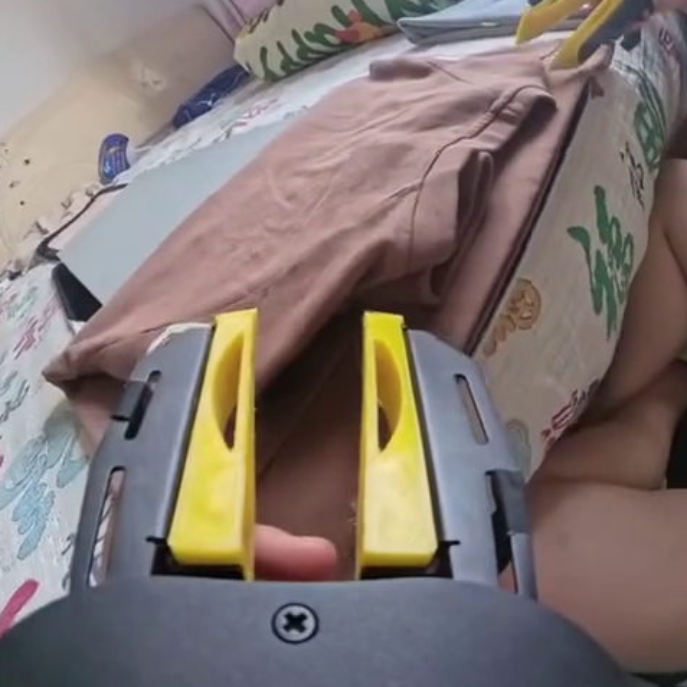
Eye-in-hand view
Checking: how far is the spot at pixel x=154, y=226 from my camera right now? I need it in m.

about 0.813 meters

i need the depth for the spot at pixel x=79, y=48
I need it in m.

about 2.195 meters

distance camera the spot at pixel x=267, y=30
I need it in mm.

about 1660 millimeters

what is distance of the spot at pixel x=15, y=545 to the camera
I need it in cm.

about 34.0 centimeters

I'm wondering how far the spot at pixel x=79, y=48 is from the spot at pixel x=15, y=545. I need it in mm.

about 3579 millimeters

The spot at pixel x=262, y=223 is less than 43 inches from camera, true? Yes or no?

yes

